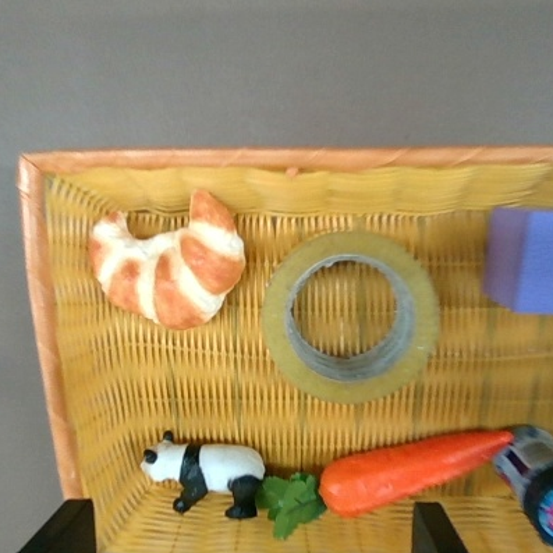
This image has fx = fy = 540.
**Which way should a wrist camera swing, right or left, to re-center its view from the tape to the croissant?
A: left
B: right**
A

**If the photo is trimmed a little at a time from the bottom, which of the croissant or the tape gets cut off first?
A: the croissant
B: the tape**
B

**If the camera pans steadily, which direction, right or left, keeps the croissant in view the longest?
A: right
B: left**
B

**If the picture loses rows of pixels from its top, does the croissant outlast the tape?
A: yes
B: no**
B

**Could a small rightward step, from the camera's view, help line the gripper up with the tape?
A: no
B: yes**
B

